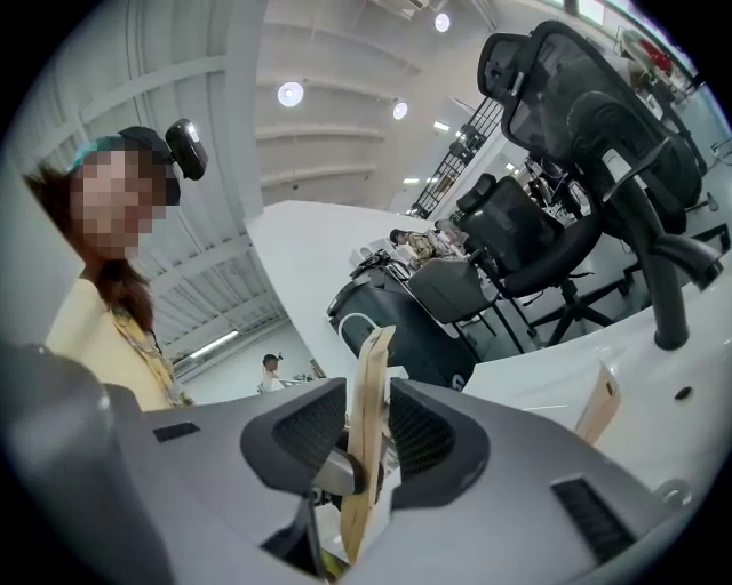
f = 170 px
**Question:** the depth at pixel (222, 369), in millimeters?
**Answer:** ~3232mm.

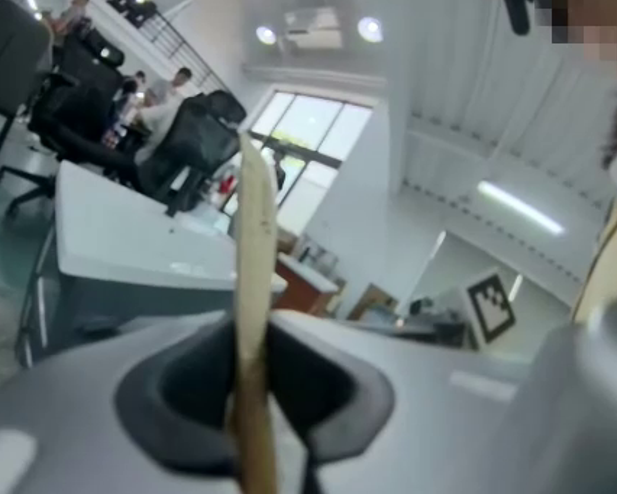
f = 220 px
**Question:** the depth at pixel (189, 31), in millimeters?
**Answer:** ~3237mm.

